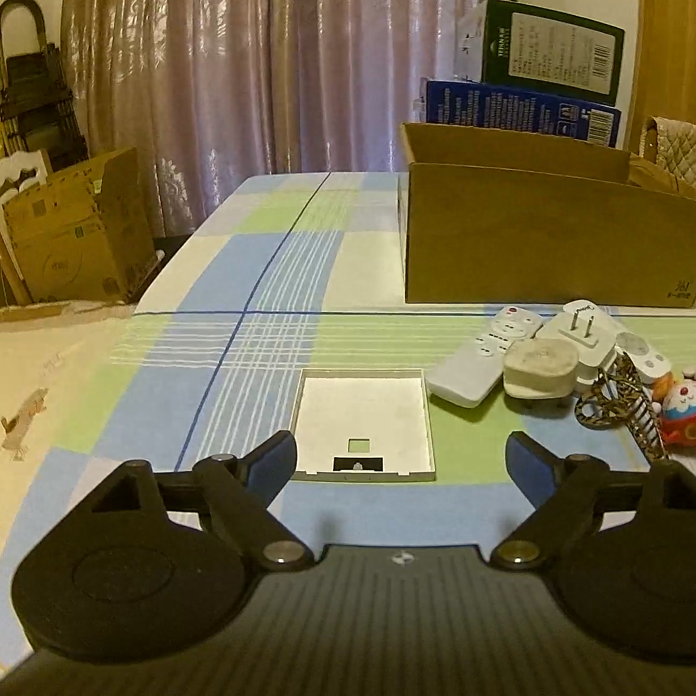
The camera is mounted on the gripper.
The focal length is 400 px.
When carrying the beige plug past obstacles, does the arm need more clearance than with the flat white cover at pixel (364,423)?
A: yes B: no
B
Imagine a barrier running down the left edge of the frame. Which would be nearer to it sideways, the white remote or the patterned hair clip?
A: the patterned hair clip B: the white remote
B
